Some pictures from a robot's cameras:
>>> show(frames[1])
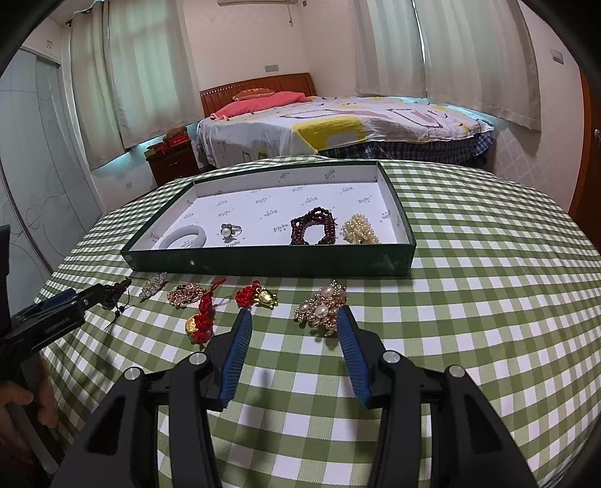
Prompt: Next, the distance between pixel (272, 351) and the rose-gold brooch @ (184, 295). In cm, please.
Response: 10.3 centimetres.

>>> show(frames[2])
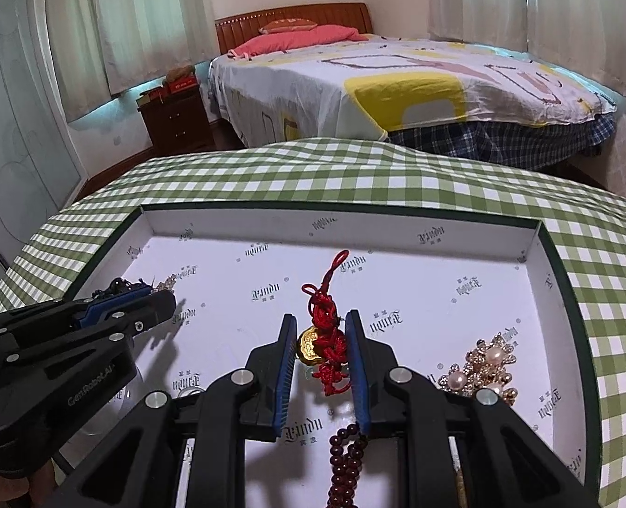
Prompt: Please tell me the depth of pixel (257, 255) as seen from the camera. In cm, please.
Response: 20.2 centimetres.

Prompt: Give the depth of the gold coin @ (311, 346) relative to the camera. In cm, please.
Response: 11.2 centimetres.

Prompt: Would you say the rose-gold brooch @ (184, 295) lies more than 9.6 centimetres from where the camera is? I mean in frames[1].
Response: Yes.

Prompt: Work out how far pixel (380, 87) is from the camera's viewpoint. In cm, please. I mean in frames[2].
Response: 33.3 centimetres.

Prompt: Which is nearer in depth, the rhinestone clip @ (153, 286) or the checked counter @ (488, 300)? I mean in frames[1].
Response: The checked counter.

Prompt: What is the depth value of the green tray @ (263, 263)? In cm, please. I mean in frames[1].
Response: 19.6 centimetres.

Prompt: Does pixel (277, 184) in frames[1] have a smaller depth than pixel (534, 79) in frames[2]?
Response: Yes.

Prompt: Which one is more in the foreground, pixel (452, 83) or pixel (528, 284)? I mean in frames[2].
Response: Pixel (528, 284).

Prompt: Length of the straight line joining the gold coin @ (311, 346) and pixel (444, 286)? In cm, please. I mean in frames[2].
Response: 9.5 centimetres.

